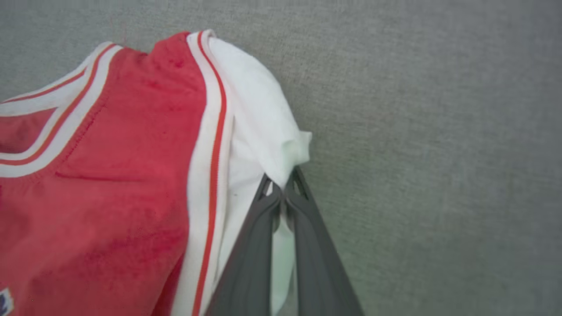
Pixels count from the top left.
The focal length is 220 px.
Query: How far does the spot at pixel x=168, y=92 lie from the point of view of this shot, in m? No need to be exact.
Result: 0.13
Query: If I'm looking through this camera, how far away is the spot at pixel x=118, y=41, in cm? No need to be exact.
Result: 15
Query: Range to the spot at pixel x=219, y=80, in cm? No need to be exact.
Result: 12
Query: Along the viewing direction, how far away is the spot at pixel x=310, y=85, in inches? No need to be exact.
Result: 5
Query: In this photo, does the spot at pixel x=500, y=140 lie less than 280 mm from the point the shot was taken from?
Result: Yes.
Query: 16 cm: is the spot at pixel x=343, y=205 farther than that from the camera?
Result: No.
